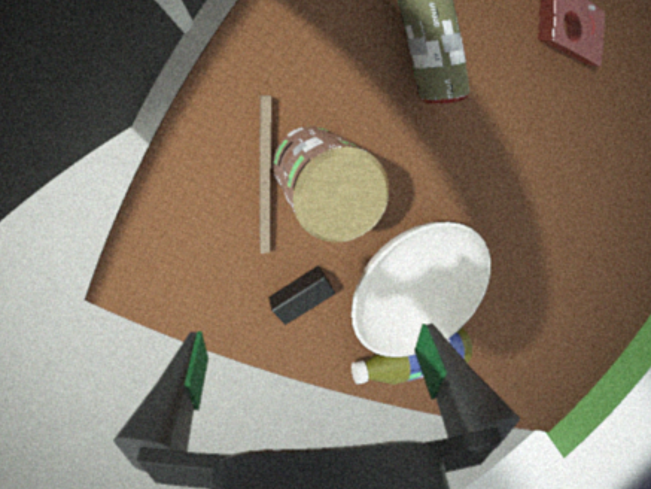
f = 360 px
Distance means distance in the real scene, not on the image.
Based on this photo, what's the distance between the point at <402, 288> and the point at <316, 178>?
25.8 cm
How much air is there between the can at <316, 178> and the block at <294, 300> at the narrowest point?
8.3 cm
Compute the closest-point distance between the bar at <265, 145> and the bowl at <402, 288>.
10.1 cm
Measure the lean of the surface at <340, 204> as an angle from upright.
90 deg
